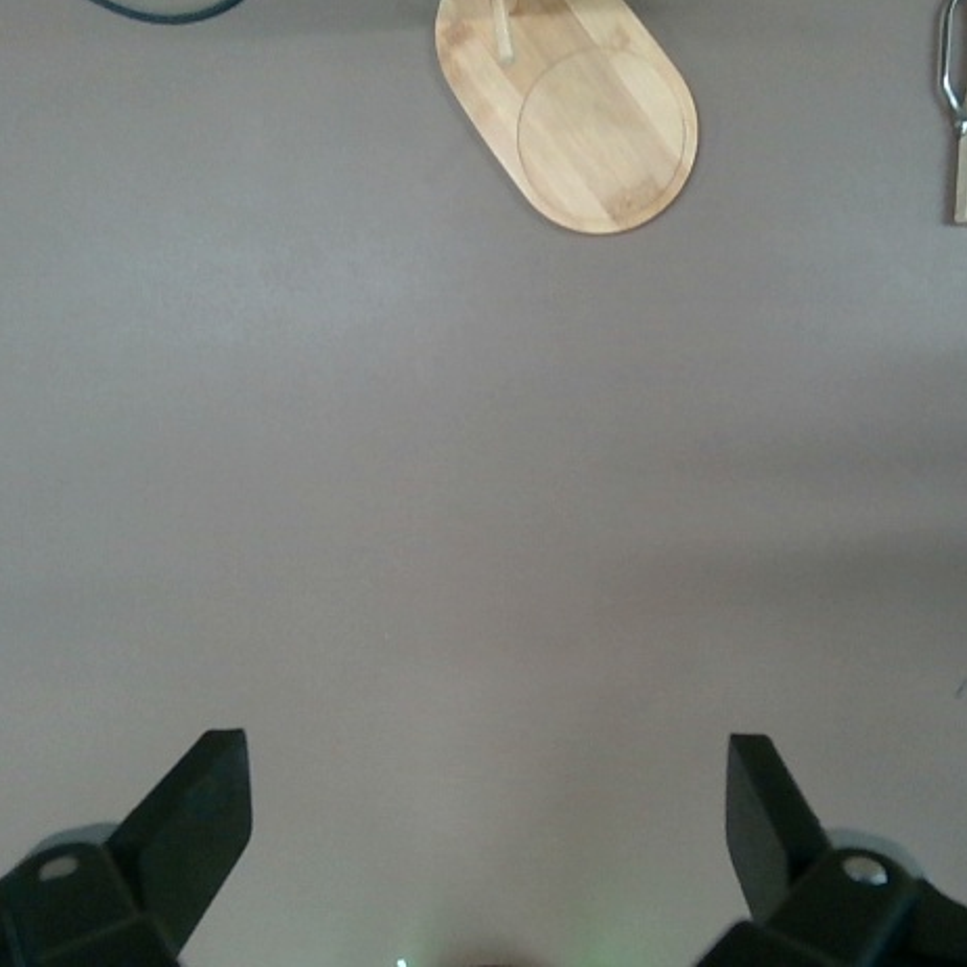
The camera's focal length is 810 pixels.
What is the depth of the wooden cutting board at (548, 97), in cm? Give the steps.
True size ~ 13.5 cm
Endpoints: (487, 144), (643, 27)
Apparent size = sqrt((643 - 487)**2 + (144 - 27)**2) = 195 px
Depth = focal length * true size / apparent size = 810 * 13.5 / 195 = 56.1 cm
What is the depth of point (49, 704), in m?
0.652
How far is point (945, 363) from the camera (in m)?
0.606
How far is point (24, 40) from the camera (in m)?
0.582
